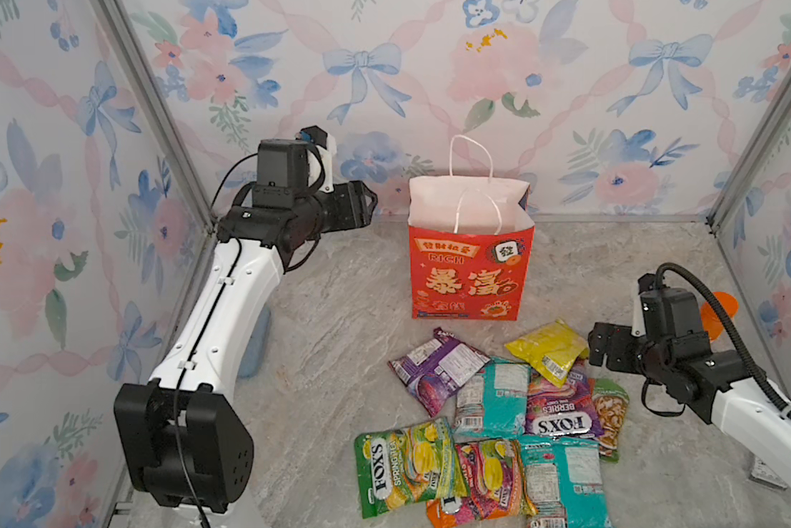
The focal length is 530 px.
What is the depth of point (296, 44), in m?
0.955
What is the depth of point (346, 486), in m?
0.857
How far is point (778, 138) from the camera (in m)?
1.057
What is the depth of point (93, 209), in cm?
85.4
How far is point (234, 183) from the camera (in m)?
1.197
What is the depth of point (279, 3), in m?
0.904
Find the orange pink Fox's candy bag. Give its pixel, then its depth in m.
(490, 470), 0.840 m
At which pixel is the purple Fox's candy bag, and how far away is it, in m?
(571, 408), 0.900 m
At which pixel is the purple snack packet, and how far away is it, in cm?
(430, 371), 94.5 cm
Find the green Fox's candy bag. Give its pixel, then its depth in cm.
(400, 467), 84.3 cm
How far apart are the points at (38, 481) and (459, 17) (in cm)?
95.2
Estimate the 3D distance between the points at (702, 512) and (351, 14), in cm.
99.5
